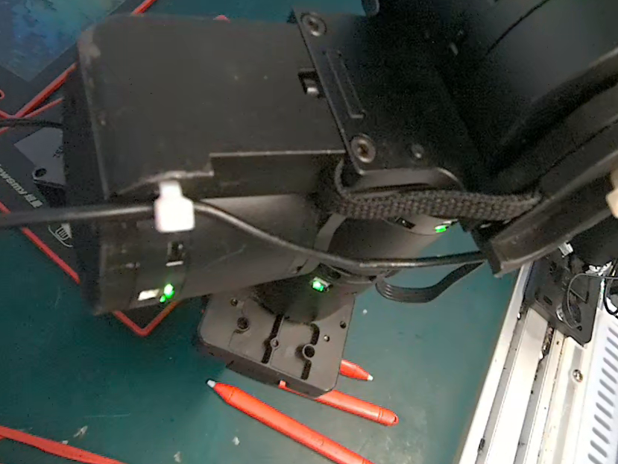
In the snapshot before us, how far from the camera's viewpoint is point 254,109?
11.2cm

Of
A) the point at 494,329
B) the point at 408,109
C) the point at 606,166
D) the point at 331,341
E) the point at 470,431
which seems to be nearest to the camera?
the point at 606,166

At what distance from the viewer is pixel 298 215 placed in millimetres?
126

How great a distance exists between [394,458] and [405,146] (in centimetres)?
25.6

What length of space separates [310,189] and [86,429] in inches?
8.48

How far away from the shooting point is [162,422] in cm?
29.0

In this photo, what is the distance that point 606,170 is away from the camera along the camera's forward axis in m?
0.101

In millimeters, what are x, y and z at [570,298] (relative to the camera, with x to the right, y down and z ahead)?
(231, 55, 417)

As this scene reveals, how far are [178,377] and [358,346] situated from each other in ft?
0.374

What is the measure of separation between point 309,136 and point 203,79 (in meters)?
0.025

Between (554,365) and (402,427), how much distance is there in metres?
0.152

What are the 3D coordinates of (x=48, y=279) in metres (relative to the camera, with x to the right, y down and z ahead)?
(-0.138, 0.022, 0.299)

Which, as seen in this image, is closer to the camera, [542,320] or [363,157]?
[363,157]

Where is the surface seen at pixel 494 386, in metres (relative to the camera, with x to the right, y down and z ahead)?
(0.141, 0.108, 0.368)

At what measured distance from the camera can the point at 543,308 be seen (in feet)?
1.338

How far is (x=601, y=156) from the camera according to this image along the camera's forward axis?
9.7 cm

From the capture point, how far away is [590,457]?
37.1 centimetres

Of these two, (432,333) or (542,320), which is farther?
(542,320)

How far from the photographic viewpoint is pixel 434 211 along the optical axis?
0.120 metres

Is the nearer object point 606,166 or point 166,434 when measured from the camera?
point 606,166

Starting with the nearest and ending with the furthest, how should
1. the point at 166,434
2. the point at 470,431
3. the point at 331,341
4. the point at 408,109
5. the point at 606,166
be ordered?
the point at 606,166
the point at 408,109
the point at 331,341
the point at 166,434
the point at 470,431

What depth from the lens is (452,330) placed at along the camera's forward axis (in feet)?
1.230

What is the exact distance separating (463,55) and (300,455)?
0.830 ft
